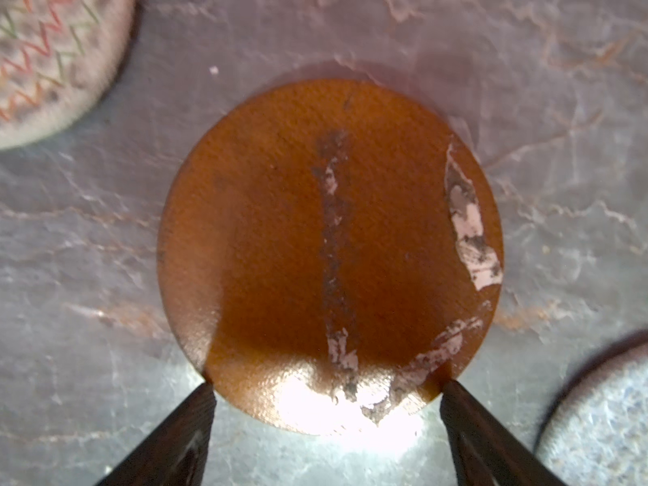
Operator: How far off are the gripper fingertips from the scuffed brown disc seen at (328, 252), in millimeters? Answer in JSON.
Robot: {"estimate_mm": 48}
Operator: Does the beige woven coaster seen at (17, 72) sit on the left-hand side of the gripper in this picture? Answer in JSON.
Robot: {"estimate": true}
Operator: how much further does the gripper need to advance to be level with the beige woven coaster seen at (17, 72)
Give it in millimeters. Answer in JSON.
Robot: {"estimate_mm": 29}
